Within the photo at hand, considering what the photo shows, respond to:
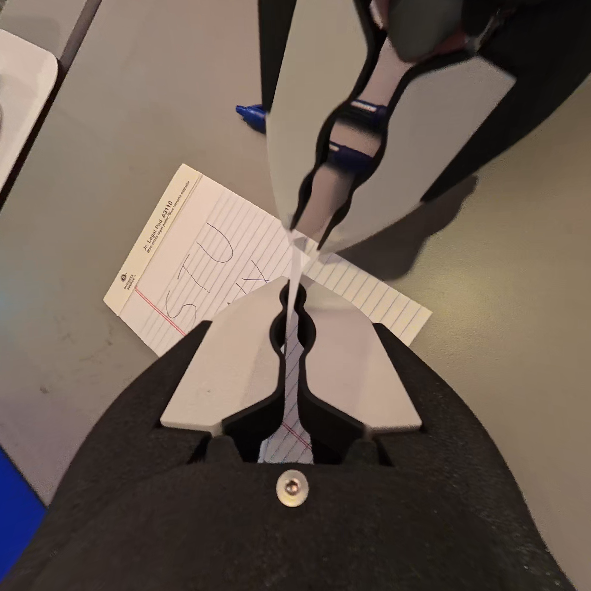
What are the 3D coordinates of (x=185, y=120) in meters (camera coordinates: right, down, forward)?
(-0.087, -0.140, 0.218)

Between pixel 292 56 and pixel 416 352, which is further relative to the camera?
pixel 416 352

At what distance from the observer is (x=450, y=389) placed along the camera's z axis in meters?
0.07

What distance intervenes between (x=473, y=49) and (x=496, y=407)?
14.5cm

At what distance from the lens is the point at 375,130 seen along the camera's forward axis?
16.9 cm

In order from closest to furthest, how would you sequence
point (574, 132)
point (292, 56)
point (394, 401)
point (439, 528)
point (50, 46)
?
1. point (439, 528)
2. point (394, 401)
3. point (292, 56)
4. point (574, 132)
5. point (50, 46)

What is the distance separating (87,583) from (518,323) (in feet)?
0.56

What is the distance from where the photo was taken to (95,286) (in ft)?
0.76

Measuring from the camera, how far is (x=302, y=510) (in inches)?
1.83

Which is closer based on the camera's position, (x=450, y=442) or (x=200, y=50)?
(x=450, y=442)

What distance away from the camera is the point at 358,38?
0.267 ft

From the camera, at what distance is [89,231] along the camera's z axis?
240 mm

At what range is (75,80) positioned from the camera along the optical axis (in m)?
0.27

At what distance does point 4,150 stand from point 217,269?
0.30 metres

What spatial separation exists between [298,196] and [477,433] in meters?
0.10

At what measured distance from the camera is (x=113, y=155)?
0.24 metres

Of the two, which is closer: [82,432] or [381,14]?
[381,14]

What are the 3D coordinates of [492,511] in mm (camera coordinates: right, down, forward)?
(36, 40, 50)

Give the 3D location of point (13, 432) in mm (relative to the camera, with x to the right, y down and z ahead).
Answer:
(-250, 121, 243)

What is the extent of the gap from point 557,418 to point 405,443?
4.68 inches

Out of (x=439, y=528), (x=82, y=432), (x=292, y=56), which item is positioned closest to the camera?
(x=439, y=528)

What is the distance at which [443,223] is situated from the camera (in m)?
0.15

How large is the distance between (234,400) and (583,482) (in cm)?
16.2
